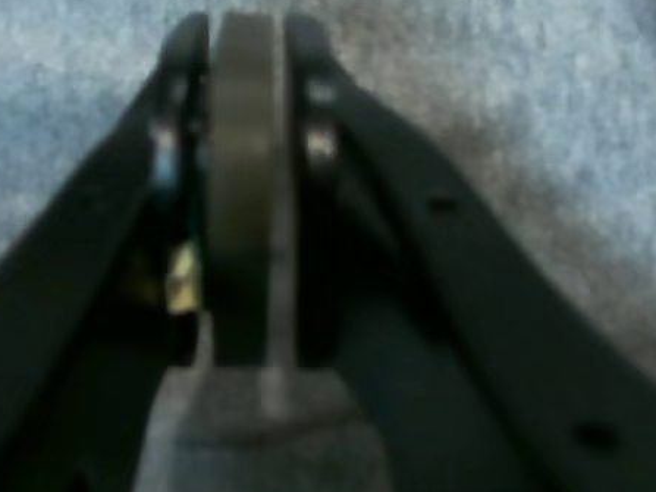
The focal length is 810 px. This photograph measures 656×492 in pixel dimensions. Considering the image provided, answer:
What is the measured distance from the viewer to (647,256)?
0.178 meters

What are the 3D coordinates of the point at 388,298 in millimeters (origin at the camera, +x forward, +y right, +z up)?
(84, 6, -5)

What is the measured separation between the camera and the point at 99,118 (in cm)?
18.0

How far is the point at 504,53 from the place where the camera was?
0.176 meters

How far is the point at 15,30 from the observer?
182mm

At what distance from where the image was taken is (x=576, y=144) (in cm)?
17.7

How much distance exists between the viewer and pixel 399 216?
82 millimetres

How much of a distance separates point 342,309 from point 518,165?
0.093 m

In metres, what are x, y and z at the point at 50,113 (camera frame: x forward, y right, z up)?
(0.181, -0.065, 0.031)

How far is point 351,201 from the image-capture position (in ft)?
0.293

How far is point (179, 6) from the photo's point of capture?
0.180m

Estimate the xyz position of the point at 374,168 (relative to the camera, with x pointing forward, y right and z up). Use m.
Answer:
(0.089, 0.005, 0.009)

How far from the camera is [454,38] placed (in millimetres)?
177
